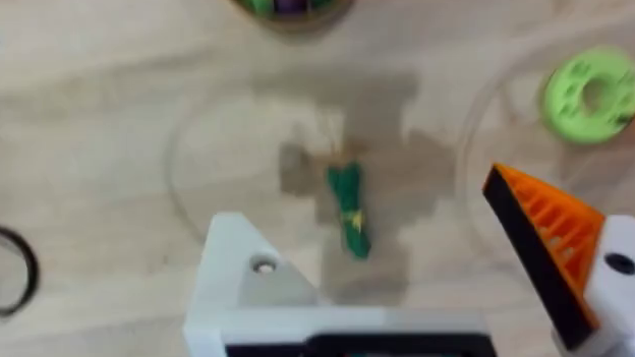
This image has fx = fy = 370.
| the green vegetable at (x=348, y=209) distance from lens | 41 centimetres |
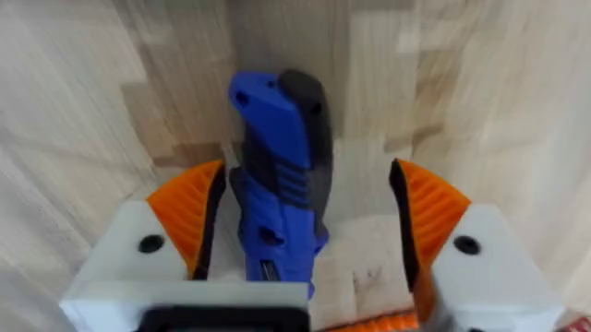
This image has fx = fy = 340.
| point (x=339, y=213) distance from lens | 26 centimetres |
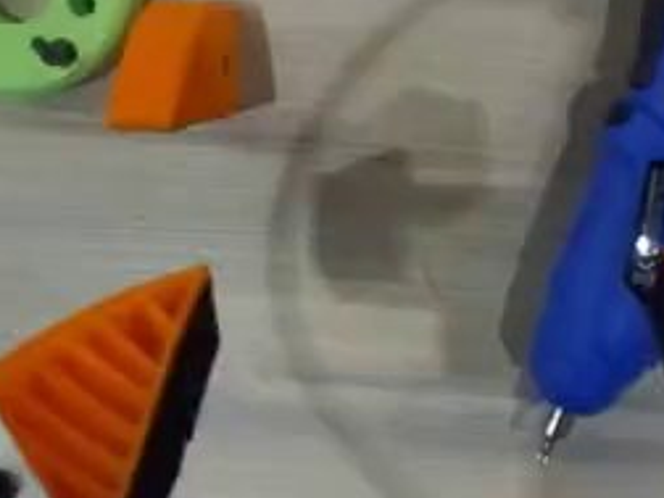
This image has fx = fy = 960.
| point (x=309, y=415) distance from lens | 39 centimetres |
